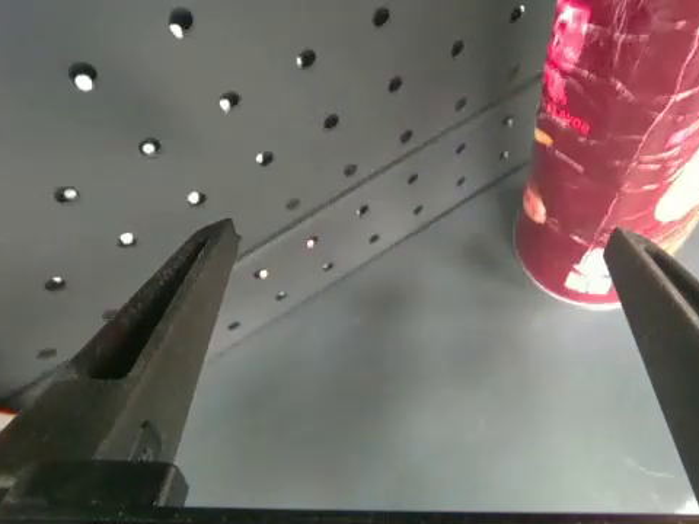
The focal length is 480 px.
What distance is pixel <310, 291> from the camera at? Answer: 22.3 centimeters
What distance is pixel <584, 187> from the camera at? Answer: 15.9 centimeters
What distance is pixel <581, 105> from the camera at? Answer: 14.0 centimeters
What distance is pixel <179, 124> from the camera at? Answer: 13.1 centimeters
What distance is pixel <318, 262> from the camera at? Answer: 21.0 centimeters
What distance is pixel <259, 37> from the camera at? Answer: 12.5 centimeters
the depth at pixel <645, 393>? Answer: 18.0 centimeters
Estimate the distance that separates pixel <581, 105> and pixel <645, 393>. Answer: 11.8 centimeters
